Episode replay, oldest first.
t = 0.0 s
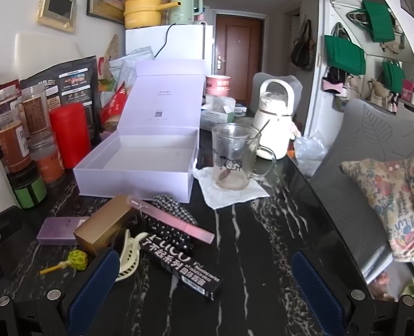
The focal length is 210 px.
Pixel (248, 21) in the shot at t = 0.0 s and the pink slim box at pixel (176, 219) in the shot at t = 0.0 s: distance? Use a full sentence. The distance separating pixel (248, 21) in the shot at t = 0.0 s and the pink slim box at pixel (176, 219) in the shot at t = 0.0 s is roughly 4166 mm.
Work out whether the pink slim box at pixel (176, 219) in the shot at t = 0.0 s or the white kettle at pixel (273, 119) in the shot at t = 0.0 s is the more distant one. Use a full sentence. Of the pair the pink slim box at pixel (176, 219) in the shot at t = 0.0 s and the white kettle at pixel (273, 119) in the shot at t = 0.0 s, the one farther out is the white kettle.
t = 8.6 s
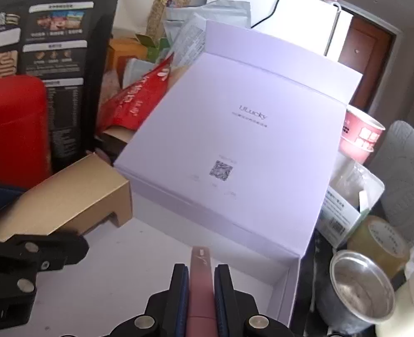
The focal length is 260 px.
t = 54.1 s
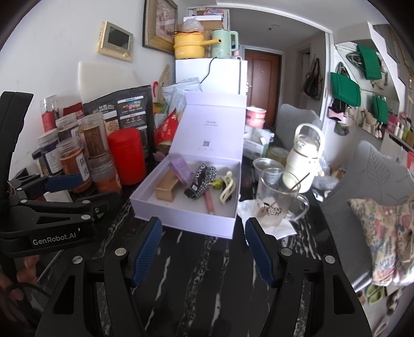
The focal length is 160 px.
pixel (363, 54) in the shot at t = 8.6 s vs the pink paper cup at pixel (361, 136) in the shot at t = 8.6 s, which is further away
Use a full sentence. Ranking pixel (363, 54) in the shot at t = 8.6 s and the pink paper cup at pixel (361, 136) in the shot at t = 8.6 s by depth, the farther comes out as pixel (363, 54) in the shot at t = 8.6 s.
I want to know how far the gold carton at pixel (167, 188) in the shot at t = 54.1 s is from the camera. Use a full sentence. From the look of it, the gold carton at pixel (167, 188) in the shot at t = 54.1 s is 368 mm from the camera.
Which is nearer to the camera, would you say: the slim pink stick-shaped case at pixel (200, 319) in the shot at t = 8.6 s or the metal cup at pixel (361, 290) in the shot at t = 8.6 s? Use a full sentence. Out of the slim pink stick-shaped case at pixel (200, 319) in the shot at t = 8.6 s and the metal cup at pixel (361, 290) in the shot at t = 8.6 s, closest to the camera is the slim pink stick-shaped case.
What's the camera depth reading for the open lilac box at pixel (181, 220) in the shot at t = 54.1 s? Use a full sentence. The open lilac box at pixel (181, 220) in the shot at t = 54.1 s has a depth from the camera of 302 mm.
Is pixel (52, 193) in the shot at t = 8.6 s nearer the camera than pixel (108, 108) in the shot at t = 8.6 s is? Yes.
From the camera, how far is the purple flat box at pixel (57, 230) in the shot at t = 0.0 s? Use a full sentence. Looking through the camera, the purple flat box at pixel (57, 230) in the shot at t = 0.0 s is about 254 mm away.
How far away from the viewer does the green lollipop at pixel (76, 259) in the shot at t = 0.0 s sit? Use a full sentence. In camera coordinates, the green lollipop at pixel (76, 259) in the shot at t = 0.0 s has a depth of 207 mm.
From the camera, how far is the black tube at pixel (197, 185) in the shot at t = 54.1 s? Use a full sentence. The distance between the lens and the black tube at pixel (197, 185) in the shot at t = 54.1 s is 372 mm.
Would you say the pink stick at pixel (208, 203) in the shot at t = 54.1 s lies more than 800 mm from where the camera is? No.
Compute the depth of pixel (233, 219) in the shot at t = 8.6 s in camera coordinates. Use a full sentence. From the look of it, pixel (233, 219) in the shot at t = 8.6 s is 242 mm from the camera.
